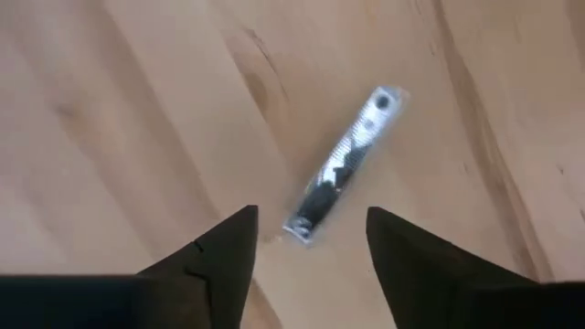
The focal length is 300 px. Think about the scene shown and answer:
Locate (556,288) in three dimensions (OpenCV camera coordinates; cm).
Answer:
(3.6, 1.7, 4.0)

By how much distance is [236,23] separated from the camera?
13.6cm

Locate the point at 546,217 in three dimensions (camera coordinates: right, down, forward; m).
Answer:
(0.130, 0.026, 0.149)

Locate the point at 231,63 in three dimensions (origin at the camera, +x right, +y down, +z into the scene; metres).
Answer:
(-0.027, -0.048, 0.140)

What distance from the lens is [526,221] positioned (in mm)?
150

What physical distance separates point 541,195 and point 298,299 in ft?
0.45

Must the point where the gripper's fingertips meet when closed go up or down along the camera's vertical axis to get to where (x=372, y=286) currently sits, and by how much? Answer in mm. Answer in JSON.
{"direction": "down", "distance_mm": 48}

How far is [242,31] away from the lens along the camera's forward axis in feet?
0.45

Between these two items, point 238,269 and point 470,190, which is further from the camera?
point 470,190

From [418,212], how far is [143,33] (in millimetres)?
161

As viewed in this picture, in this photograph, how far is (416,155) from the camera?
146 millimetres

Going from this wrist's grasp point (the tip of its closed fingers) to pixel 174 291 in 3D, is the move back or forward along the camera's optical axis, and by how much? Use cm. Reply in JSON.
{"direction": "back", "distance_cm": 6.3}

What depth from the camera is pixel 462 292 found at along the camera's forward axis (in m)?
0.06

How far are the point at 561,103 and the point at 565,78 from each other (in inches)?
0.45

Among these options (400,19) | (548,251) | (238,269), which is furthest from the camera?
(548,251)

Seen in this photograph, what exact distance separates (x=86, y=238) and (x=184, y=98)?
0.10 metres

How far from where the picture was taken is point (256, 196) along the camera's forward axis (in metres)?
0.15

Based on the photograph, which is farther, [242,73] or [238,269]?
[242,73]

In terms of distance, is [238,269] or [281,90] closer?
[238,269]

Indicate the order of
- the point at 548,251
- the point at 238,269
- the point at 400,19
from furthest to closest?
the point at 548,251, the point at 400,19, the point at 238,269

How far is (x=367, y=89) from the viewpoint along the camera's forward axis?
0.458 feet

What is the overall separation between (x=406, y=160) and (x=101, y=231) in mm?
169

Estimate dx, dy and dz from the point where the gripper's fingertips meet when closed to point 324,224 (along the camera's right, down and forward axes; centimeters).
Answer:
(0.8, 1.2, 4.7)

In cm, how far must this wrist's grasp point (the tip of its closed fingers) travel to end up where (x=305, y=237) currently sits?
5.4

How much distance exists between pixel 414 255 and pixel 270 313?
0.12m

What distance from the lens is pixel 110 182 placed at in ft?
0.52

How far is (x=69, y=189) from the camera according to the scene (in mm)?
160
